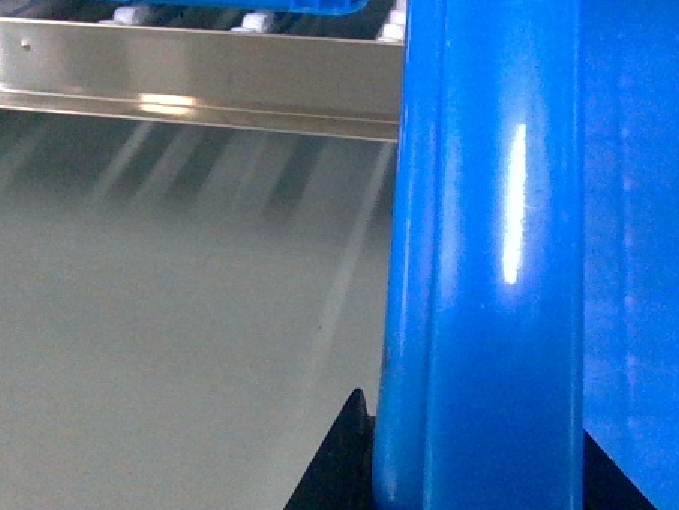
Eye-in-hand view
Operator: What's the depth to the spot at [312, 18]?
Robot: Roughly 26.2 in.
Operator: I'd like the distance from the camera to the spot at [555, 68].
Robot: It's roughly 2.7 in from the lens.
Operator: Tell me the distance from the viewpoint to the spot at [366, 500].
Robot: It's roughly 2.9 in from the lens.
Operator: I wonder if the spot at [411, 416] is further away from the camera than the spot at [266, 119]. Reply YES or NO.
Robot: NO
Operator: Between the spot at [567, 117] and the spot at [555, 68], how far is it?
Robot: approx 0.2 in
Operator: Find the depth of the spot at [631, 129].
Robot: That's 8.7 in.
